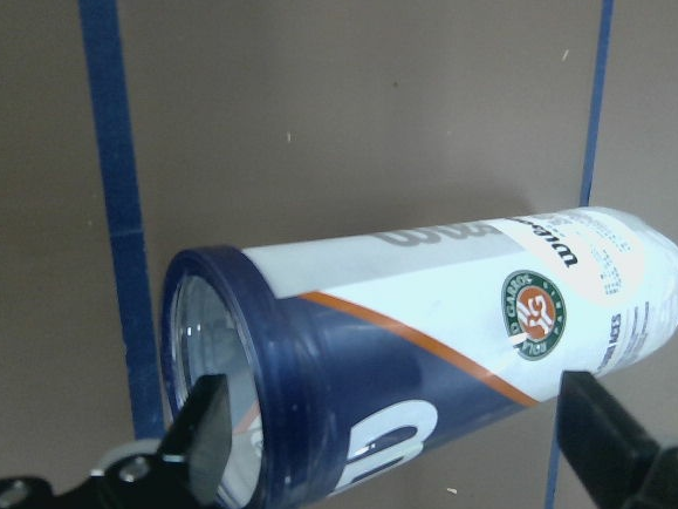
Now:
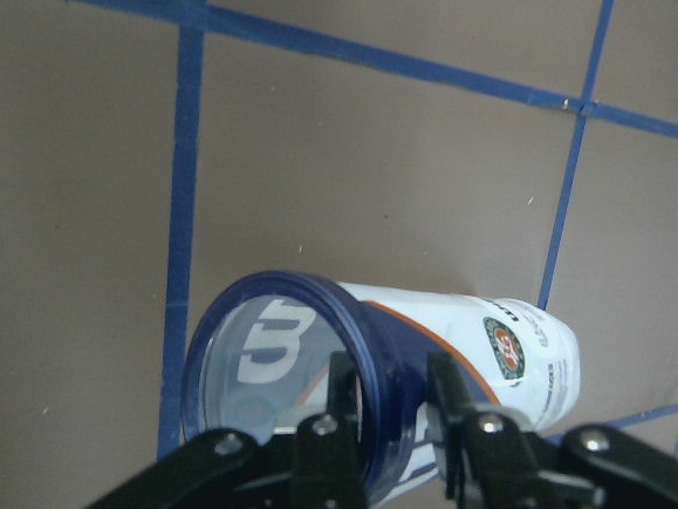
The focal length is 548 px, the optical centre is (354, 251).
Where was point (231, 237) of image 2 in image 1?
[188, 126]
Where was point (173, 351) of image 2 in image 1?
[134, 300]
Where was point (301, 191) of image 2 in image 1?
[277, 52]
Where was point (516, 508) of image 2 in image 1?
on the gripper
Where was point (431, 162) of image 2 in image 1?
[444, 3]
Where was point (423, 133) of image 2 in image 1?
out of view
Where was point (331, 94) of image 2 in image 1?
out of view
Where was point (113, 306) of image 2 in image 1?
[28, 245]
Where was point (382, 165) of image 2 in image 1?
[382, 10]
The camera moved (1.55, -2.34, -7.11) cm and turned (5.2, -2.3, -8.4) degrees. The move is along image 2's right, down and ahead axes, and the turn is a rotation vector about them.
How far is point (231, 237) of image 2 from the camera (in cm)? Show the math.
In image 1: (188, 126)
Lens distortion: small
Without the rotation = (188, 126) rotated by (-5.2, 2.3, 8.4) degrees = (230, 158)
Shift in y = 158 - 237 = -79 px
Pixels from centre = 158 - 251 = -93 px
Depth = (focal length * move down - pixels from centre * move ahead) / shift = (548 * (-2.34) - (-93) * (-7.11)) / (-79) = (-1282.32 - 661.23) / (-79) = -1943.55 / (-79) = 24.6 cm
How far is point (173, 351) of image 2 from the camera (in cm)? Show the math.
In image 1: (134, 300)
Lens distortion: small
Without the rotation = (134, 300) rotated by (-5.2, 2.3, 8.4) degrees = (149, 318)
Shift in y = 318 - 351 = -33 px
Pixels from centre = 318 - 251 = 67 px
Depth = (focal length * move down - pixels from centre * move ahead) / shift = (548 * (-2.34) - 67 * (-7.11)) / (-33) = (-1282.32 - (-476.37)) / (-33) = -805.95 / (-33) = 24.4 cm
